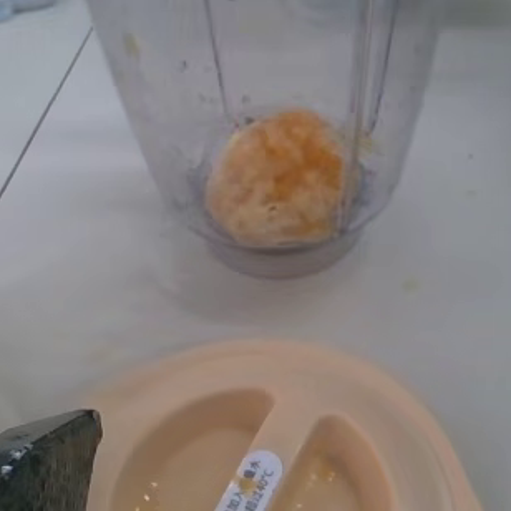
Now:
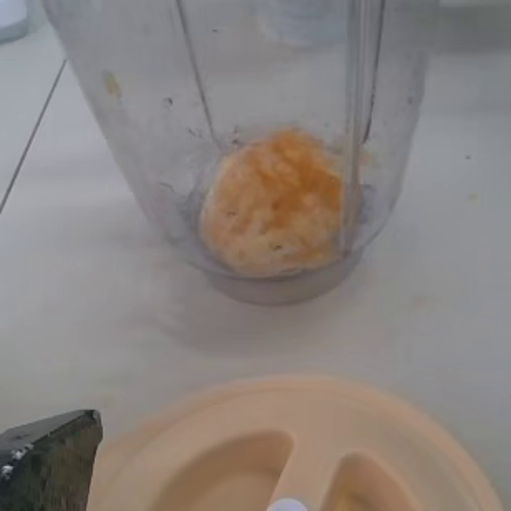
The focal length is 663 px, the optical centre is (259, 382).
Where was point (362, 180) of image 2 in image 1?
[364, 164]
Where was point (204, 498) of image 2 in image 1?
[186, 448]
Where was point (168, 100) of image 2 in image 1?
[183, 65]
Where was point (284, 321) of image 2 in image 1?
[279, 293]
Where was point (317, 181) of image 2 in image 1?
[320, 160]
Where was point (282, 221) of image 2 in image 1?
[283, 195]
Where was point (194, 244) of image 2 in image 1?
[199, 211]
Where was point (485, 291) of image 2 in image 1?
[474, 280]
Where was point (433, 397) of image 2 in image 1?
[414, 374]
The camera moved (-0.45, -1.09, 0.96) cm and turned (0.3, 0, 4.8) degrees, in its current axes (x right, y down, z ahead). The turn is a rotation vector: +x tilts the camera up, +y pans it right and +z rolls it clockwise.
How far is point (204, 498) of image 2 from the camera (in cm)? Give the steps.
In image 1: (186, 448)
Lens distortion: small
With the camera's turn undone = (186, 448) rotated by (-0.3, 0, -4.8) degrees = (192, 457)
Disparity in y = 457 - 498 = -41 px
Pixels from centre = 457 - 382 = 75 px
Depth = (focal length * move down - pixels from centre * move ahead) / disparity = (663 * (-1.09) - 75 * 0.96) / (-41) = (-722.67 - 72) / (-41) = -794.67 / (-41) = 19.4 cm
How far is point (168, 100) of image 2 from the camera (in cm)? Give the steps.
In image 1: (183, 65)
Lens distortion: small
With the camera's turn undone = (183, 65) rotated by (-0.3, 0, -4.8) degrees = (157, 77)
Disparity in y = 77 - 100 = -23 px
Pixels from centre = 77 - 382 = -305 px
Depth = (focal length * move down - pixels from centre * move ahead) / disparity = (663 * (-1.09) - (-305) * 0.96) / (-23) = (-722.67 - (-292.8)) / (-23) = -429.87 / (-23) = 18.7 cm
